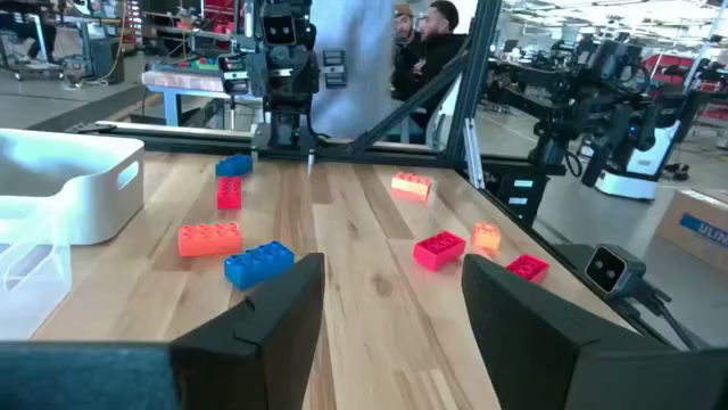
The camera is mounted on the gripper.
- If the orange block near (x=203, y=239) were mistakenly moved to exactly where the red block near (x=440, y=248) is, would it shift to the right or left?
- Right.
- Should a planner that only sees the right half of the picture be able to grasp the orange block near (x=203, y=239)?
- No.
- From the viewpoint of someone looking back toward the camera, is the glossy blue studded brick near (x=262, y=262) left of the red block near (x=440, y=248)?
- No.
